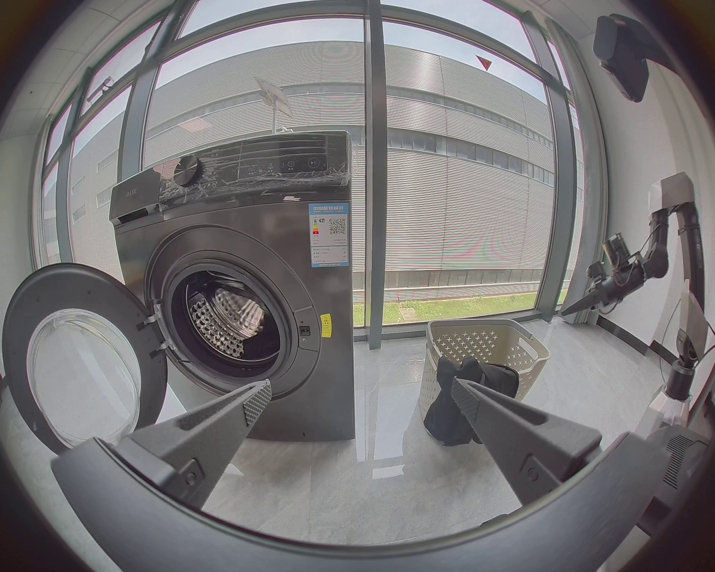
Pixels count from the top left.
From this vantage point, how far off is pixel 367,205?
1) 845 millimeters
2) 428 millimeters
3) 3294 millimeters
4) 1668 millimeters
1
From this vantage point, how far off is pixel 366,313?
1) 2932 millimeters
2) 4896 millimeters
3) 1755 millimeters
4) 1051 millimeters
4
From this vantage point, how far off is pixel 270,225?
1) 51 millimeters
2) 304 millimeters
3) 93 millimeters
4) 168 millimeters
2
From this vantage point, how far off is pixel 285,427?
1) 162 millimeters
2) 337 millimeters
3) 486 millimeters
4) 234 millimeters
3
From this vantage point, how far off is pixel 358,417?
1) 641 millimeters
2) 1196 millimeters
1
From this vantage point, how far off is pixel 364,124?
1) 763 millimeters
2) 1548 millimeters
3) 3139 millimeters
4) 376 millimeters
1
